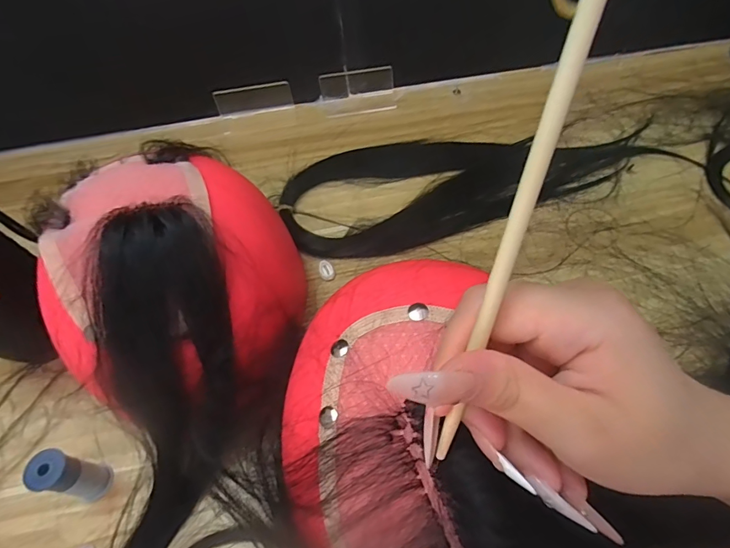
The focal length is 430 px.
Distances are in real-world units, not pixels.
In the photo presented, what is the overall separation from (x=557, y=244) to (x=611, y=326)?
0.246 metres

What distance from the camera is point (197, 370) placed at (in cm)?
24.2

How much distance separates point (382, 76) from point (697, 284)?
354mm

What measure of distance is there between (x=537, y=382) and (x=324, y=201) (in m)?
0.306

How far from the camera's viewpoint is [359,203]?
0.403m

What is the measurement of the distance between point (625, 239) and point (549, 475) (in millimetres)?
277

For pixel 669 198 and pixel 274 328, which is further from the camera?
pixel 669 198

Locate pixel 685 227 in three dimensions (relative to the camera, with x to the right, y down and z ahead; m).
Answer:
(0.276, -0.040, 0.361)

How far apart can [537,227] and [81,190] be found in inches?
13.11

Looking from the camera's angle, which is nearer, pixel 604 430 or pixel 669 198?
pixel 604 430

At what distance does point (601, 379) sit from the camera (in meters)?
0.133

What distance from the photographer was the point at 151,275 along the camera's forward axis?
22.8 centimetres

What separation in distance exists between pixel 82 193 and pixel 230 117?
254mm

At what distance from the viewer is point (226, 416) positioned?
25.3cm

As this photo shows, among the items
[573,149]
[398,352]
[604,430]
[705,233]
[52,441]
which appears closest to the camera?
[604,430]

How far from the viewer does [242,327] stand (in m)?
0.255

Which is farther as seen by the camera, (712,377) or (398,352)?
(712,377)

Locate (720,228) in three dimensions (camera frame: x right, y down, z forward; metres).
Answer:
(0.302, -0.039, 0.355)

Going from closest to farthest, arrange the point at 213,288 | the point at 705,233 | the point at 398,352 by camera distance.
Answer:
the point at 398,352, the point at 213,288, the point at 705,233

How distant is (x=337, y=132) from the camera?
0.452 metres

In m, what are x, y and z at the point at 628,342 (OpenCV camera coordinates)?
(0.083, 0.021, 0.132)

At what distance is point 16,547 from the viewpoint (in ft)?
0.873

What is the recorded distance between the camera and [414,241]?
381 mm
